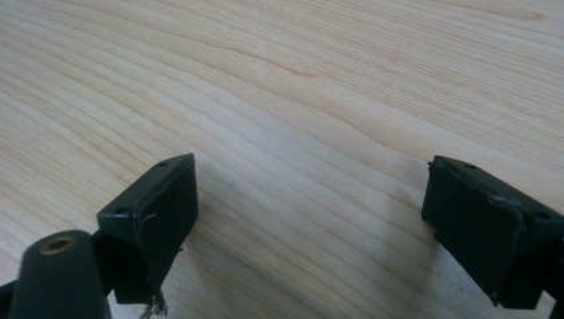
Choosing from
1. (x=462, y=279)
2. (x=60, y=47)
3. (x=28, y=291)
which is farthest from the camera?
(x=60, y=47)

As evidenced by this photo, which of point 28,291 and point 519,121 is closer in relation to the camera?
point 28,291

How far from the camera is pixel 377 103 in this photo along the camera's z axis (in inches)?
4.96

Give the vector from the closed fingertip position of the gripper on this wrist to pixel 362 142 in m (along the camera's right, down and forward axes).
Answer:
(0.024, -0.013, 0.005)

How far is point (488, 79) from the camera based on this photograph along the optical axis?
133mm

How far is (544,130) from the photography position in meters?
0.120

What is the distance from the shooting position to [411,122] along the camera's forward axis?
0.398ft

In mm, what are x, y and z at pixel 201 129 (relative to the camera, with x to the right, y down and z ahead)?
(-33, -12, 119)

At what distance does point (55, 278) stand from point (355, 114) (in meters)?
0.109

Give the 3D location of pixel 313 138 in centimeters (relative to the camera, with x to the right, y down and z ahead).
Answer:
(1.3, -0.8, 11.7)

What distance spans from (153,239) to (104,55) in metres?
0.115

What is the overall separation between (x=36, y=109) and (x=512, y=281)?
0.174m

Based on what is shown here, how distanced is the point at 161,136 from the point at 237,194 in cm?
4.1

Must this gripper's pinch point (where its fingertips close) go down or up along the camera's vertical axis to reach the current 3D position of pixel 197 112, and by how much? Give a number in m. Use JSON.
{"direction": "up", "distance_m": 0.027}

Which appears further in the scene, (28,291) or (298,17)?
(298,17)

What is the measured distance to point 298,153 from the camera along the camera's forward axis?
114 millimetres

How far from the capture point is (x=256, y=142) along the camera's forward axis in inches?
4.59

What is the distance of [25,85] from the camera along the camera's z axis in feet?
0.426

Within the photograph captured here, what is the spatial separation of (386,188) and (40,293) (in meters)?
0.100

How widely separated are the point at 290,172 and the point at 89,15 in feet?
0.457

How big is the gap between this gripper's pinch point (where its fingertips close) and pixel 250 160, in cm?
2.2

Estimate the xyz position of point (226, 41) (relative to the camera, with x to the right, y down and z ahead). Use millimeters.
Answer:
(-27, -58, 143)

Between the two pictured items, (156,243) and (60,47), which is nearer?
(156,243)

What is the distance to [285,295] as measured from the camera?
91 millimetres

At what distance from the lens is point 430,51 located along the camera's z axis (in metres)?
0.141

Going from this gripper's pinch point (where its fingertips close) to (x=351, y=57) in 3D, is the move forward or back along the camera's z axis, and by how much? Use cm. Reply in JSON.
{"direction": "forward", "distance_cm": 2.6}

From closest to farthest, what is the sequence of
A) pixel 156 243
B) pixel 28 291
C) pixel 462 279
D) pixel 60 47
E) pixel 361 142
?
pixel 28 291
pixel 156 243
pixel 462 279
pixel 361 142
pixel 60 47
